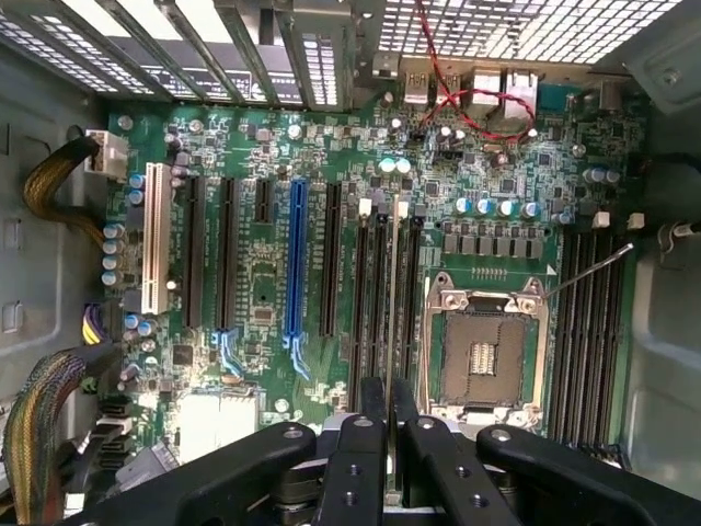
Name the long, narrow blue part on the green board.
It is an expansion card slot.
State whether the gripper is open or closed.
The gripper is closed or very nearly closed, with its fingers close together.
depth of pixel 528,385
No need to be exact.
Around 0.26 metres.
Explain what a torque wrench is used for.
A torque wrench is used to tighten a bolt or nut to a specific torque.
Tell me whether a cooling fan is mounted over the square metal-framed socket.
No, it's uncovered.
